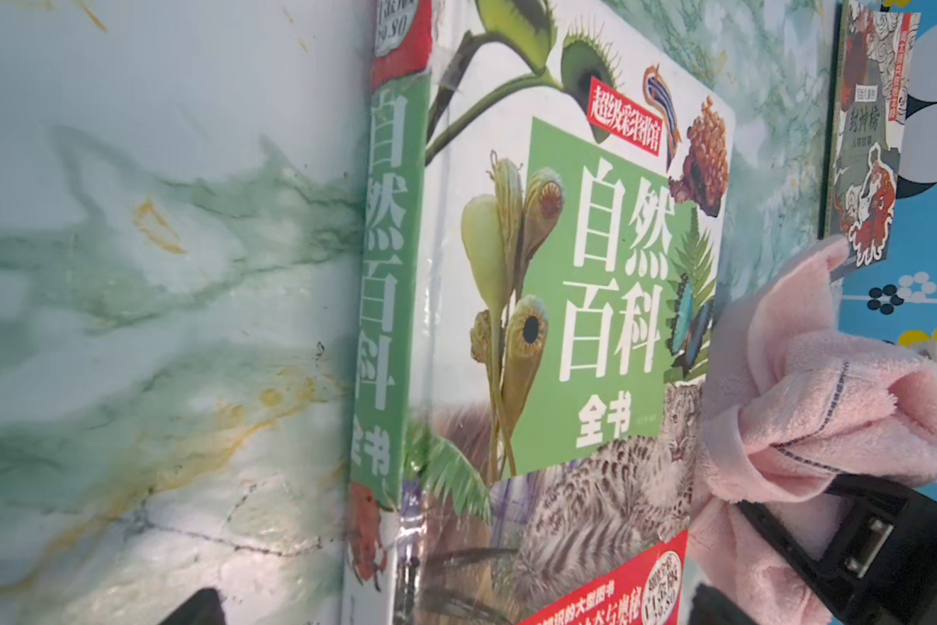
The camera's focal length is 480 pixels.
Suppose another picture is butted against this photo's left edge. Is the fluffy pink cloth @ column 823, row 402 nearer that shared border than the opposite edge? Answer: No.
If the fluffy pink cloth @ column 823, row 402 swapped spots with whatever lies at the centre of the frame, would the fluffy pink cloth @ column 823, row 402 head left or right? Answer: Left.
